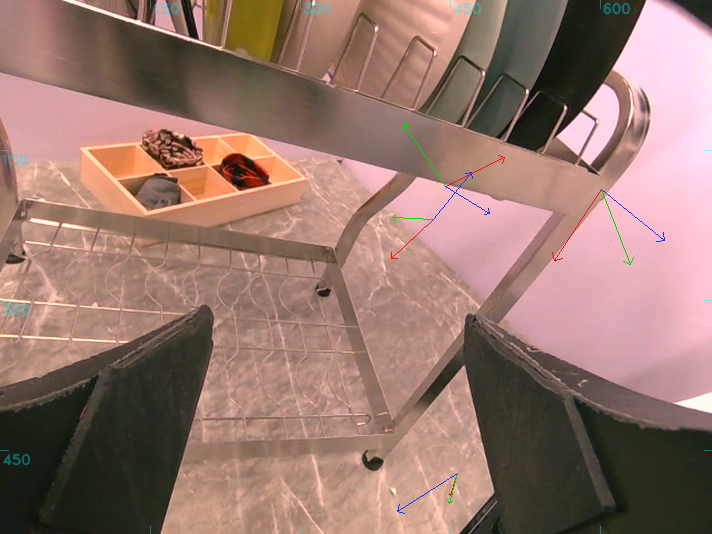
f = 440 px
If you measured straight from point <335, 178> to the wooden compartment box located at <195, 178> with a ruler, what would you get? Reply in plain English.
Somewhere around 34.7 centimetres.
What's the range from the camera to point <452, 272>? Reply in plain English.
About 85.0 centimetres.
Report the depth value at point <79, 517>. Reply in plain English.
I'd estimate 8.0 centimetres.
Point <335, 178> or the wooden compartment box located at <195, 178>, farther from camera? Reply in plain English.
The more distant is point <335, 178>.
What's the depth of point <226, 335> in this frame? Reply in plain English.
Depth: 52.6 centimetres.
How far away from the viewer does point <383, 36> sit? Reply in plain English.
The depth is 21.4 centimetres.
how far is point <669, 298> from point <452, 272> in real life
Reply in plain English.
Just about 35.0 centimetres.
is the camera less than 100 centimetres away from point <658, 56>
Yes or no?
yes
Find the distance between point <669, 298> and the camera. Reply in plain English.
Roughly 63.8 centimetres.
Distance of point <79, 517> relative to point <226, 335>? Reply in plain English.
About 45.9 centimetres apart.
